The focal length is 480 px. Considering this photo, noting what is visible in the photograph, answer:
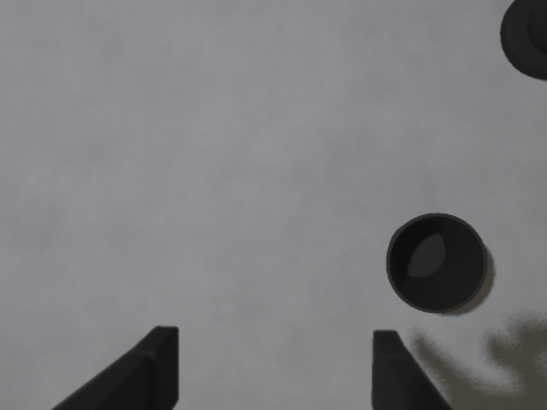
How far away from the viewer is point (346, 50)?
0.47 meters

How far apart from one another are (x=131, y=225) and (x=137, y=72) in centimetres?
15.4

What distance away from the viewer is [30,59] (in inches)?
19.81

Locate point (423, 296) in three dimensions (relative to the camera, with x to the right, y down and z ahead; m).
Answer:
(0.132, 0.080, 0.411)

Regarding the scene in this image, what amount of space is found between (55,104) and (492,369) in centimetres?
51.3

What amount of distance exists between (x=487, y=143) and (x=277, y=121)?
208 millimetres

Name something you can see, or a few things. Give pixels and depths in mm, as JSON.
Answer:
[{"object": "cup", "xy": [436, 262], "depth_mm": 458}]

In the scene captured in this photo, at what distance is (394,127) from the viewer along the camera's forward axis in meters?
0.46

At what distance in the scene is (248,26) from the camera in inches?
18.74

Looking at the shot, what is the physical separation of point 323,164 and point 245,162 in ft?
0.26

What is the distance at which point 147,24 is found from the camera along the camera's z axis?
48.8cm

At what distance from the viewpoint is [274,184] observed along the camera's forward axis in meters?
0.48

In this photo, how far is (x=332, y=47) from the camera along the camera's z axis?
1.532ft

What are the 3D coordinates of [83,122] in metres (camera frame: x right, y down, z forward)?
(-0.190, -0.084, 0.499)

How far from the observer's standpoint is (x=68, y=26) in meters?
0.50
